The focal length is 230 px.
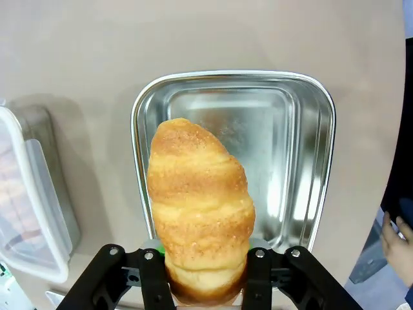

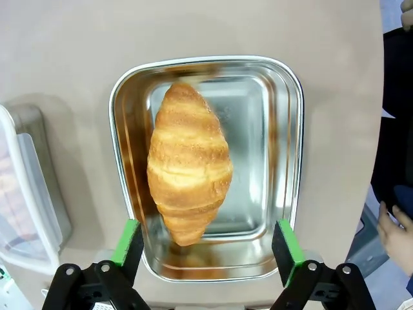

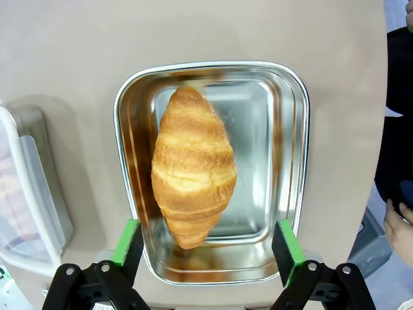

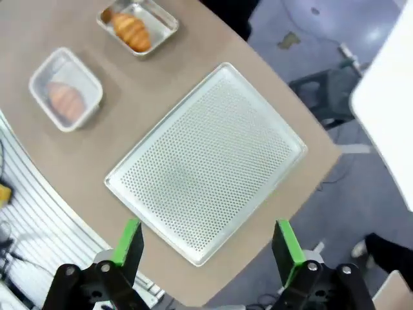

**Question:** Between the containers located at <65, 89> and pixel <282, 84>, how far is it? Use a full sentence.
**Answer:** distance from pixel <282, 84> to the containers located at <65, 89> is roughly 53.2 cm

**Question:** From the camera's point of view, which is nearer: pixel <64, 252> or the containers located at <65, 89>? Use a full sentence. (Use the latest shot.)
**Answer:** For pixel <64, 252> versus the containers located at <65, 89>, closer to the camera is the containers located at <65, 89>.

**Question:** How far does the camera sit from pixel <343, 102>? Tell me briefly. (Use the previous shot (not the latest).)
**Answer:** The picture puts pixel <343, 102> at a depth of 18.7 cm.

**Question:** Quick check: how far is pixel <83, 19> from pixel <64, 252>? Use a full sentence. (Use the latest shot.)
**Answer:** Pixel <64, 252> lies at a distance from pixel <83, 19> of about 70.4 cm.

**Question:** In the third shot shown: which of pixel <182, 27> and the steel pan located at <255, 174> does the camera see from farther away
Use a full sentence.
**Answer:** Depth comparison of pixel <182, 27> and the steel pan located at <255, 174>: the farther is the steel pan located at <255, 174>.

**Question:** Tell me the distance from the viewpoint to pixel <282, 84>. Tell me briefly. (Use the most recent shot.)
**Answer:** Looking through the camera, pixel <282, 84> is about 56.4 cm away.

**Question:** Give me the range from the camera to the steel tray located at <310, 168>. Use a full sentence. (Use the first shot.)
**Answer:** The picture puts the steel tray located at <310, 168> at a depth of 16.5 cm.

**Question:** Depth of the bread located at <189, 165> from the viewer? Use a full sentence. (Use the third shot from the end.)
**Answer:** By my estimate, the bread located at <189, 165> is 16.2 cm from the camera.

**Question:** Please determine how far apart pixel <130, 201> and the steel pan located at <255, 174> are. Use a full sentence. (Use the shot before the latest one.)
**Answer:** Measured in 3D, the distance from pixel <130, 201> to the steel pan located at <255, 174> is 11.4 cm.

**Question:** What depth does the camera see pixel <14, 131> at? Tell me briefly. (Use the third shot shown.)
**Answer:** The distance from the camera to pixel <14, 131> is 14.2 cm.

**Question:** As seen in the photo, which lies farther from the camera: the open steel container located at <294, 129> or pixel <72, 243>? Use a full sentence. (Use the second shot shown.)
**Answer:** Between the open steel container located at <294, 129> and pixel <72, 243>, the object deeper in the scene is pixel <72, 243>.

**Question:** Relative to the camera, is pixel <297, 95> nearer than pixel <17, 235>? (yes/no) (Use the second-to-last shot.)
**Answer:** yes

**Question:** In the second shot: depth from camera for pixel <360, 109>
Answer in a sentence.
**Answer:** The distance from the camera to pixel <360, 109> comes out to 19.0 cm.

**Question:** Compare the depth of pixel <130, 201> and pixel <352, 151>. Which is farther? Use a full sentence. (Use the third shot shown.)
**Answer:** Looking at pixel <130, 201> and pixel <352, 151>, the one further back is pixel <352, 151>.

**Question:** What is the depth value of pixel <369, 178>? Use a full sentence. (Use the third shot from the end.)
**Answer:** Relative to the camera, pixel <369, 178> sits at a depth of 21.5 cm.

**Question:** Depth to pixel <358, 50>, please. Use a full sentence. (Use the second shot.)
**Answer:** Relative to the camera, pixel <358, 50> sits at a depth of 17.0 cm.

